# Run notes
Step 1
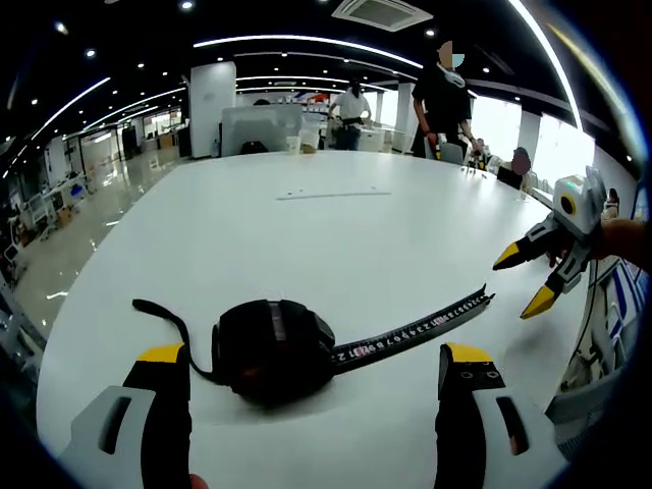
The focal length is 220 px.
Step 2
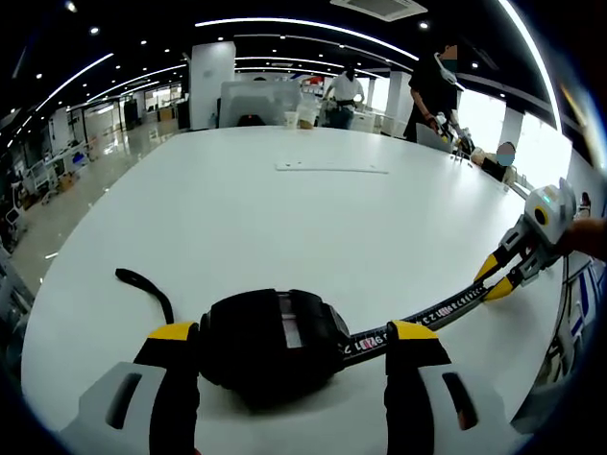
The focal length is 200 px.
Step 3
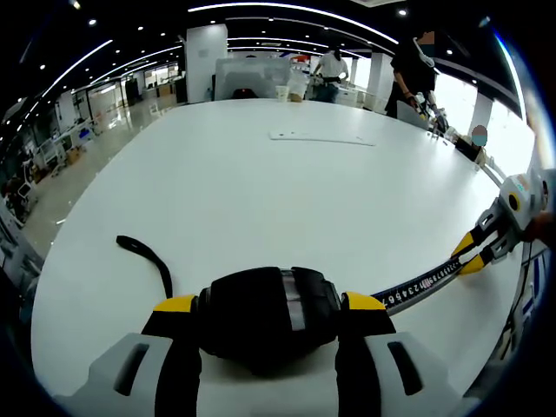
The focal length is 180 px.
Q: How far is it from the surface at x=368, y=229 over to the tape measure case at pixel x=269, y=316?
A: 0.7 ft
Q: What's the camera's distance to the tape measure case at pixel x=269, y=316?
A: 0.2 ft
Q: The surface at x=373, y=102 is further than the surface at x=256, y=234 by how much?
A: 13.5 ft
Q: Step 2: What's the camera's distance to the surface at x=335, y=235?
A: 0.9 ft
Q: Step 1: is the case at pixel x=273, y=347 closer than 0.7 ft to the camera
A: yes
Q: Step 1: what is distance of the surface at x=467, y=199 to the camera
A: 2.0 ft
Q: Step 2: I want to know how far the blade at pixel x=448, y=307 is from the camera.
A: 0.6 ft
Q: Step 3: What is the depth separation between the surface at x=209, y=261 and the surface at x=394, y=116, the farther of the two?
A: 2.8 ft
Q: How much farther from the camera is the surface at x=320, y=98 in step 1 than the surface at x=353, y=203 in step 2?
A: 15.4 ft
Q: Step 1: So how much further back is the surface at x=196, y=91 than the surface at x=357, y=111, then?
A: 2.5 ft
